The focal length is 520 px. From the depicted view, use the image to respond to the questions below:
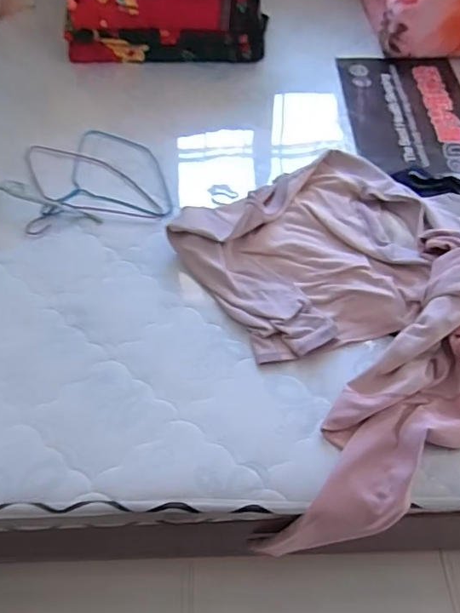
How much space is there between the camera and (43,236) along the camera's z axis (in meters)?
1.10

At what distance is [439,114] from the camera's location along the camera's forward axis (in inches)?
52.56

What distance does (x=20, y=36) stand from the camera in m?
1.60

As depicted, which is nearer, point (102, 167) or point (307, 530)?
point (307, 530)

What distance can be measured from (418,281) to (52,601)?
1029mm

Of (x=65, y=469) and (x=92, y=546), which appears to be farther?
(x=92, y=546)

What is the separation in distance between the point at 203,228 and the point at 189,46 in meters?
0.68

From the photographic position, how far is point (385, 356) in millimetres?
836

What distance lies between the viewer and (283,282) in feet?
3.29

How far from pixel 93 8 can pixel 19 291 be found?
801 mm

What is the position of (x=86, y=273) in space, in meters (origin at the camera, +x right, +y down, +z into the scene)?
(-0.287, -0.060, 1.050)

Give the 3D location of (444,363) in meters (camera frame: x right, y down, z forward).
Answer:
(0.355, 0.099, 0.853)

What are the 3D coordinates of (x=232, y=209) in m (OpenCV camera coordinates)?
(0.006, -0.191, 1.089)

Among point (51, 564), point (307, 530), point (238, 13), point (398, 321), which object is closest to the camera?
point (307, 530)

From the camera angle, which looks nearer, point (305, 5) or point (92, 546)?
point (92, 546)

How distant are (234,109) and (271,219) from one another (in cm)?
52.2

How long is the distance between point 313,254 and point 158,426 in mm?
448

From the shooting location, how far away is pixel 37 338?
3.108 feet

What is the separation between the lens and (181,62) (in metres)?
1.49

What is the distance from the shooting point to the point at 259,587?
3.609 ft

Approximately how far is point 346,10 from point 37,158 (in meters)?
1.05

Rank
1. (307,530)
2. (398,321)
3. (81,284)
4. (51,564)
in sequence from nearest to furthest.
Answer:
(307,530), (398,321), (81,284), (51,564)

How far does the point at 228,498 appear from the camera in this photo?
0.76 meters
